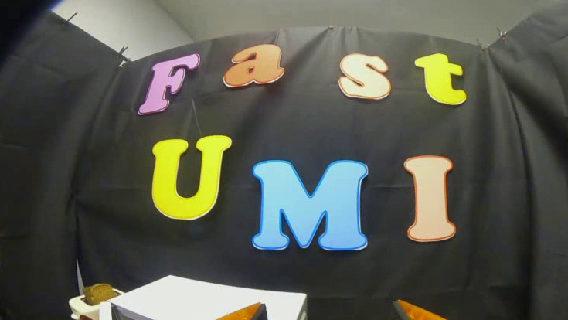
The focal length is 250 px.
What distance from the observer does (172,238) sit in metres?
0.74

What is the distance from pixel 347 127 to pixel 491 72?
0.64m

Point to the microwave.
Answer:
[205, 305]

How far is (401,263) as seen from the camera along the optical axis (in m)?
0.59

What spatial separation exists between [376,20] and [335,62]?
144.9cm

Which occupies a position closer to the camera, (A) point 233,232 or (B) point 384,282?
(B) point 384,282

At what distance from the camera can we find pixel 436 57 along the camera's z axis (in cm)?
73.8

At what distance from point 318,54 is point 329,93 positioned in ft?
0.68

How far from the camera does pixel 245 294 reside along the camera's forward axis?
19.23 inches

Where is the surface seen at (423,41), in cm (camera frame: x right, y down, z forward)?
(51.3, -58.2, 77.5)

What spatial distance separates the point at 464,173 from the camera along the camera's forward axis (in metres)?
0.62

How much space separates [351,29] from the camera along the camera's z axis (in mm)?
860

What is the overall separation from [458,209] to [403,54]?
0.67 metres

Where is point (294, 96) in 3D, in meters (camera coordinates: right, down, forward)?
(0.029, -0.243, 0.801)

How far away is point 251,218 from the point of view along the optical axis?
2.368 feet

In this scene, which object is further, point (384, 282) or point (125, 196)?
point (125, 196)

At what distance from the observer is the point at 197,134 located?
0.81 metres
